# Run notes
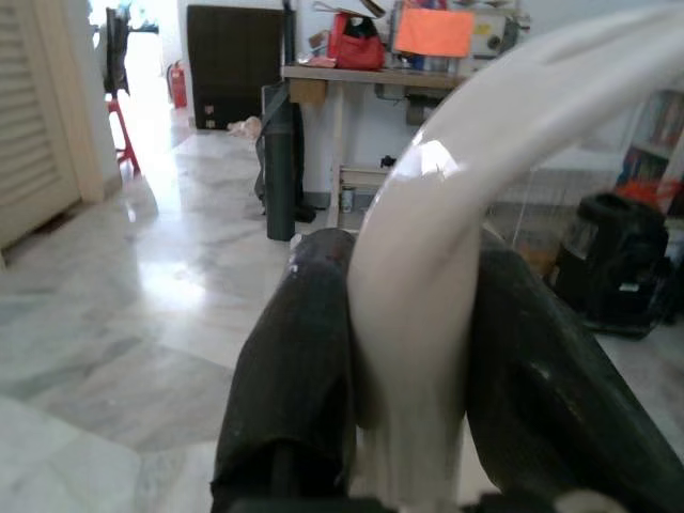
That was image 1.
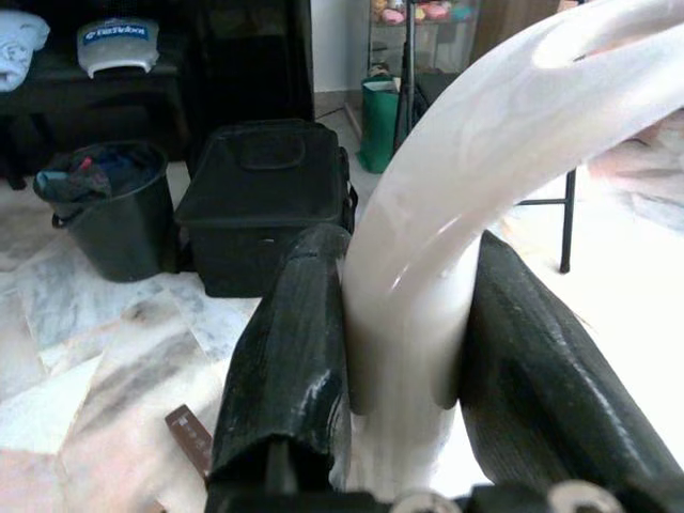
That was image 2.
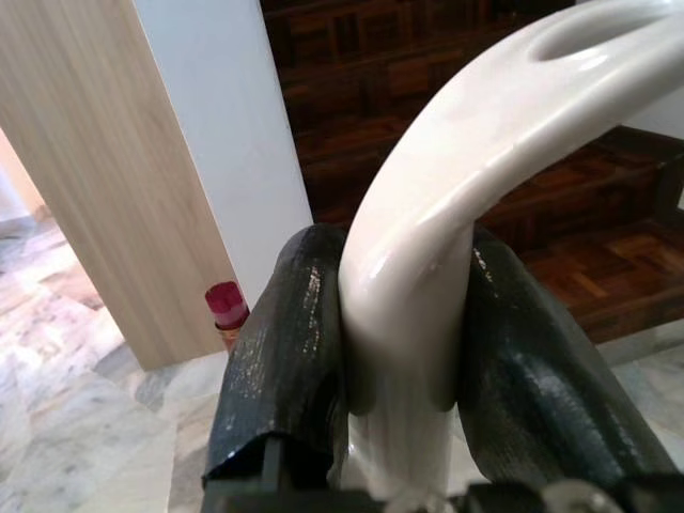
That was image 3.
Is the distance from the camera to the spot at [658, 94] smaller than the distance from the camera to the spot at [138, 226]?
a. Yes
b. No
a.
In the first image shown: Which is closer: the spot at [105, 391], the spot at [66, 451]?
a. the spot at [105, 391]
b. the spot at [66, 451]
b.
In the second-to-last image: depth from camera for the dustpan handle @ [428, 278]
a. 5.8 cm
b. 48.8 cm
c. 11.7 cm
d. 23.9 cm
a.
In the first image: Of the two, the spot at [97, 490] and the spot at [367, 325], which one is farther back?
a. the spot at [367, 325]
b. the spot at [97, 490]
b.
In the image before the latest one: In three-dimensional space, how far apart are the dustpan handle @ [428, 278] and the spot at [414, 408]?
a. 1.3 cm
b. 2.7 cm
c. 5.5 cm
b.
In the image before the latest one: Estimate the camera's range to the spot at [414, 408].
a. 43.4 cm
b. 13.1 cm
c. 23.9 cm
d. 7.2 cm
d.
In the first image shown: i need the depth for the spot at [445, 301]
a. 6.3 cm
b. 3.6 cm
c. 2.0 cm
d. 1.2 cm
a.
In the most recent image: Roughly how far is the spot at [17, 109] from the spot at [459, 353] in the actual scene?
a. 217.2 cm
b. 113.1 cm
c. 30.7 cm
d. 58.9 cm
b.
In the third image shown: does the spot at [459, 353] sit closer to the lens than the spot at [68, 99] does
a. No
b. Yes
b.
